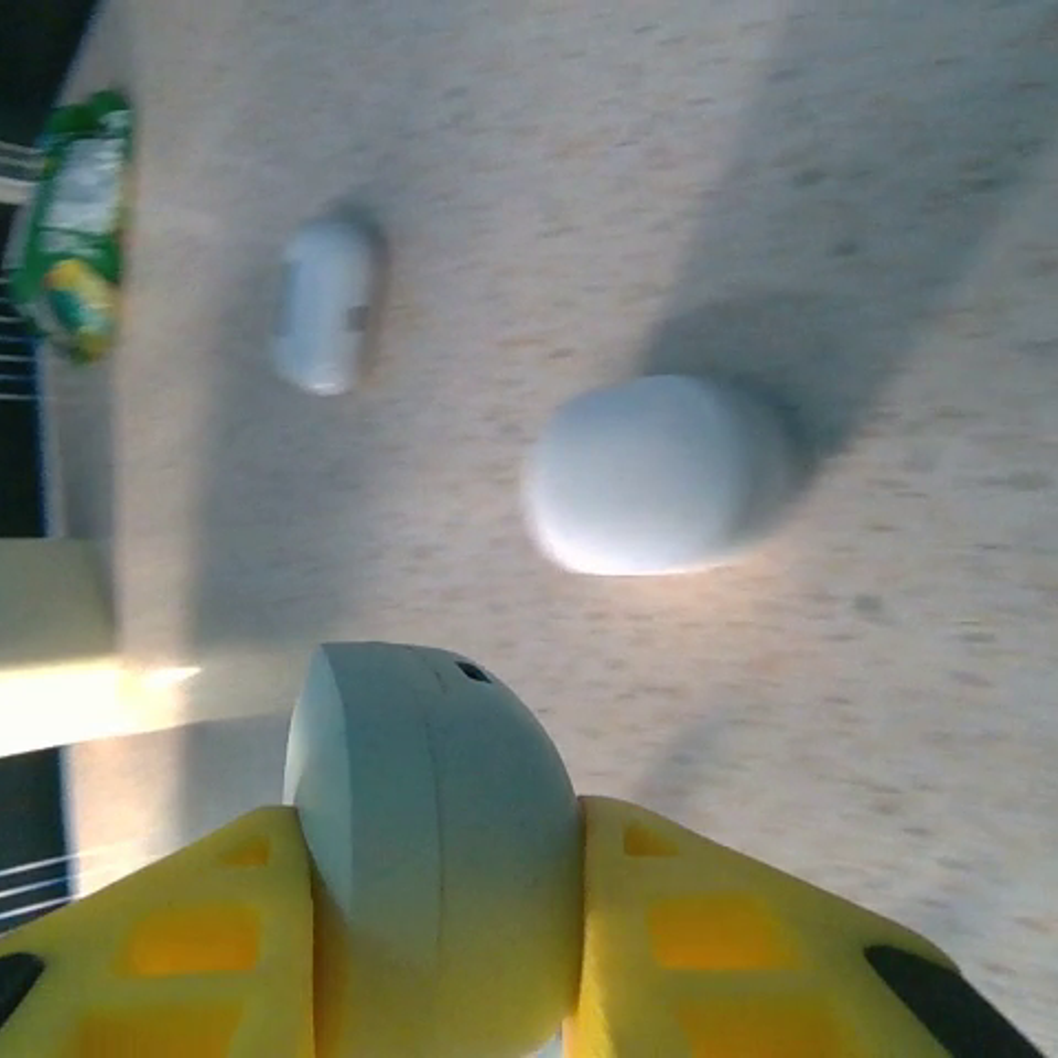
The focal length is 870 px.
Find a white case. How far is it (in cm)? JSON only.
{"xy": [653, 474], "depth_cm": 17.0}
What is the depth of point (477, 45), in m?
0.250
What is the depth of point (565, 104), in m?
0.222
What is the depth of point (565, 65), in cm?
22.1
